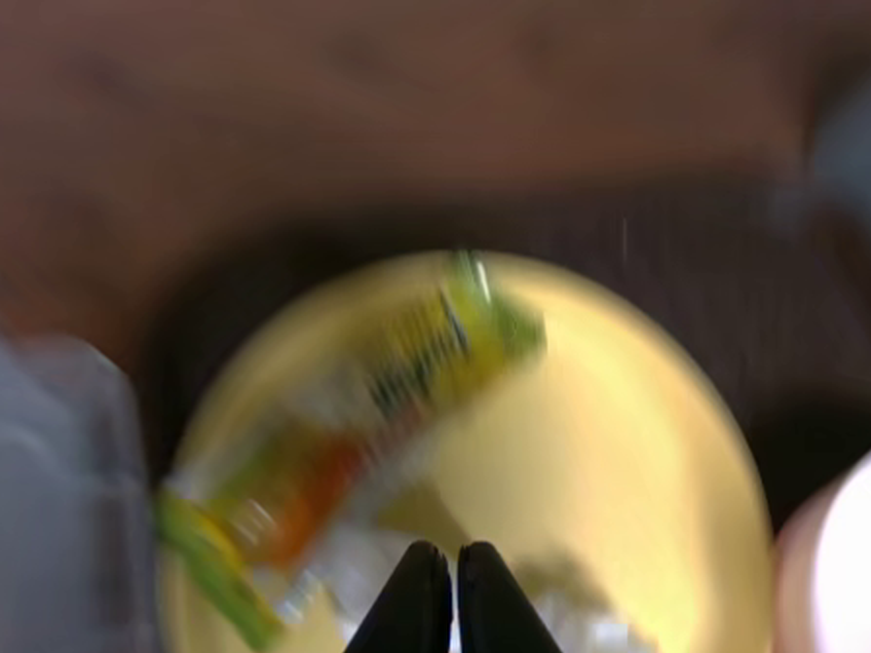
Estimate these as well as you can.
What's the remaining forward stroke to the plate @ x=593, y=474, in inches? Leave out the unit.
4.5
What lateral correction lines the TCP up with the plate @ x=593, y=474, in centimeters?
right by 5.4
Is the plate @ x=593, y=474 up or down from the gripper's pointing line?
down
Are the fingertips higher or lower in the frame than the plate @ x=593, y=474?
lower
